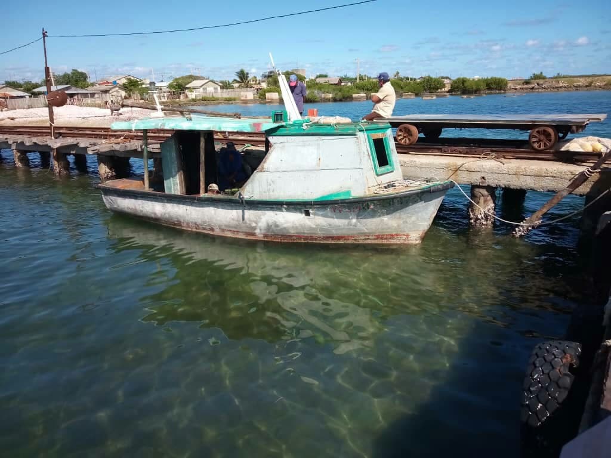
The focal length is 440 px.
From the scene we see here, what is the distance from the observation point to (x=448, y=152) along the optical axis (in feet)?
38.1

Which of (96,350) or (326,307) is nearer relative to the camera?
(96,350)

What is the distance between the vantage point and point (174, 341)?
6527 millimetres

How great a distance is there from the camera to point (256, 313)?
288 inches

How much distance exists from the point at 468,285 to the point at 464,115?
696 cm

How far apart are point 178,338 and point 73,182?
14.3 meters

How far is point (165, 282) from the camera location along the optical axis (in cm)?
861

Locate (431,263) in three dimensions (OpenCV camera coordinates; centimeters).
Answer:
(255, 71, 898)

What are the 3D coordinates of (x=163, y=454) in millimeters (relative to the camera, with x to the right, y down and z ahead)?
(-1469, 2331, 4555)

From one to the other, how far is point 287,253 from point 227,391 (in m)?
4.56

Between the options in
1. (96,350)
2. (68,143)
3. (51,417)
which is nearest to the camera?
(51,417)

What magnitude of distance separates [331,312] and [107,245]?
6.37 m

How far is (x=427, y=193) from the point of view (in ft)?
29.2

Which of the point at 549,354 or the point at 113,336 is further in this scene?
the point at 113,336

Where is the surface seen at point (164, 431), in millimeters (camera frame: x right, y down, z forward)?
(-1540, 2220, 4836)

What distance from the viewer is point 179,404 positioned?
5.22m

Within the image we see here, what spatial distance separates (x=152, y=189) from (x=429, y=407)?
975 cm

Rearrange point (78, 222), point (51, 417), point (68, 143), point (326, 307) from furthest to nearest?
point (68, 143)
point (78, 222)
point (326, 307)
point (51, 417)

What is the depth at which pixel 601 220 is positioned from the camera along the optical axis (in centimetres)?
652

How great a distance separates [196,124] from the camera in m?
10.1

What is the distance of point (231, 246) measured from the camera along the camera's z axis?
10312 mm

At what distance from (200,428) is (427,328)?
11.7 feet

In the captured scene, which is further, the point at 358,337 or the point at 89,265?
the point at 89,265
